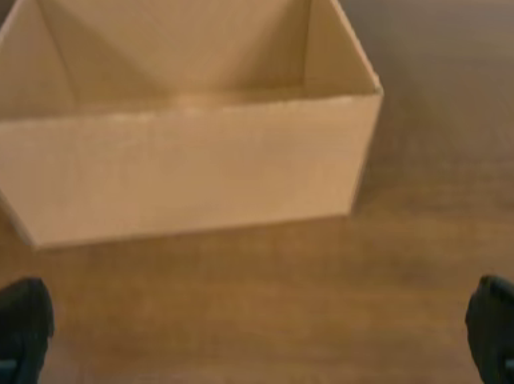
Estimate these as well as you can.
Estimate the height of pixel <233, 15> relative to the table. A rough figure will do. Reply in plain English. It's 7 cm up.
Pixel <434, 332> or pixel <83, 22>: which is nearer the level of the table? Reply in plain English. Pixel <434, 332> is lower.
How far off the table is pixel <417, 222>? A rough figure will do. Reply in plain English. It's 0 cm up.
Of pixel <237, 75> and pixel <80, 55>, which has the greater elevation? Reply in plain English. It's pixel <80, 55>.
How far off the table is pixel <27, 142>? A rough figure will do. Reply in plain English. It's 9 cm up.
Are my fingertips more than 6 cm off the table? yes
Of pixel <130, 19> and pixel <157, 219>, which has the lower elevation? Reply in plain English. Pixel <157, 219> is lower.
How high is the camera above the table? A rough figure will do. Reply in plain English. It's 24 cm up.
